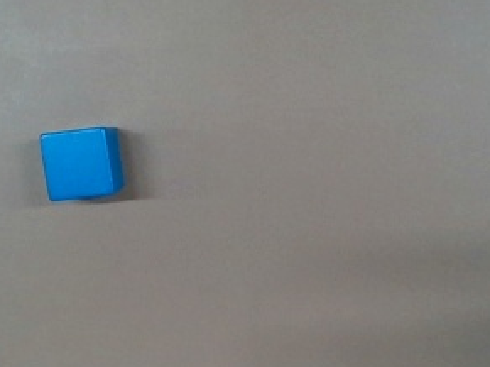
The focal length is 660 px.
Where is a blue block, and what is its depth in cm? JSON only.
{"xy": [83, 163], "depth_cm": 47.6}
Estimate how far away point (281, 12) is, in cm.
50.5
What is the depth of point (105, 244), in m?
0.535
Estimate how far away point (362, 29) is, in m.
0.509
